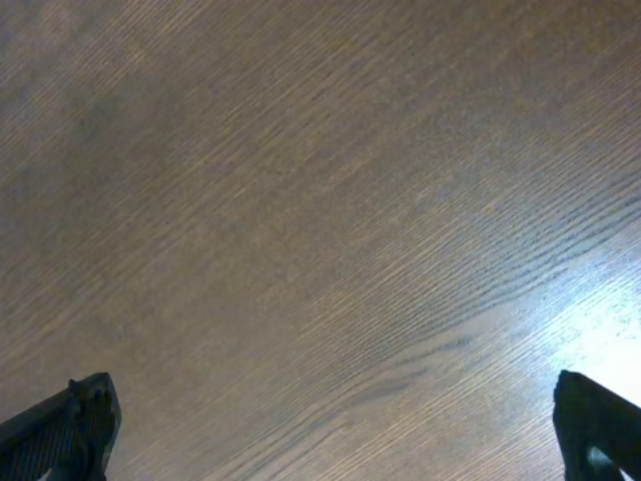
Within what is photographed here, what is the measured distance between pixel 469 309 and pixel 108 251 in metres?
0.244

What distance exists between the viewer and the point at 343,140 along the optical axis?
0.276 metres

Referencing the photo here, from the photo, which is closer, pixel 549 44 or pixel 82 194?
pixel 549 44

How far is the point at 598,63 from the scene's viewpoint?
0.851 ft

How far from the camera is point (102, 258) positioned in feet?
0.974

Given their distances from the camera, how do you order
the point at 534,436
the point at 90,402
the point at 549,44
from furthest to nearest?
the point at 534,436 → the point at 549,44 → the point at 90,402

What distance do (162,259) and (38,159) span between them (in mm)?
109

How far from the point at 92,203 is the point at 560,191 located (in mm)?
306

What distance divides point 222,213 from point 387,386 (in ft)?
0.524

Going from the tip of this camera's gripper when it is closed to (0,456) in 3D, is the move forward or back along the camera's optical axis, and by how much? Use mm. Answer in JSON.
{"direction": "back", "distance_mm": 31}

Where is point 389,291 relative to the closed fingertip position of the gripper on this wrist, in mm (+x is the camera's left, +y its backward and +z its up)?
(-44, -188, 1)

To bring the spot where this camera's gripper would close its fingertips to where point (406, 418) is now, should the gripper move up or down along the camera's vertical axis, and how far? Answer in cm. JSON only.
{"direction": "down", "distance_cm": 8.5}

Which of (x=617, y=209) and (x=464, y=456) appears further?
(x=464, y=456)

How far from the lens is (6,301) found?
1.003 feet

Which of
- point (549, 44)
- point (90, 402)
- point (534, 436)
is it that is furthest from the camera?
point (534, 436)

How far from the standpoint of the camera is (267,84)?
0.909 feet

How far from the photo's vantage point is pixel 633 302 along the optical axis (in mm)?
271

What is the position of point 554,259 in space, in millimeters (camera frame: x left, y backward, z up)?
(-149, -272, -12)

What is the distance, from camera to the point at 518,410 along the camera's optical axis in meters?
0.283

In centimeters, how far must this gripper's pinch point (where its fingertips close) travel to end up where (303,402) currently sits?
21.4

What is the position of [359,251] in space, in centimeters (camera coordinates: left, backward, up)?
(-2.6, -28.2, -0.7)

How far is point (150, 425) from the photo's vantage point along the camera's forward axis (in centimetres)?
30.6

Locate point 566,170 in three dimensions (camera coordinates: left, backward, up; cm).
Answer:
(-15.4, -26.7, 4.4)

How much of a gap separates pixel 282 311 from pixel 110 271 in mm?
122

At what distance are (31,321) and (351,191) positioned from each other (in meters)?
0.242

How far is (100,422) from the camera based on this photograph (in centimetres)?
8.9
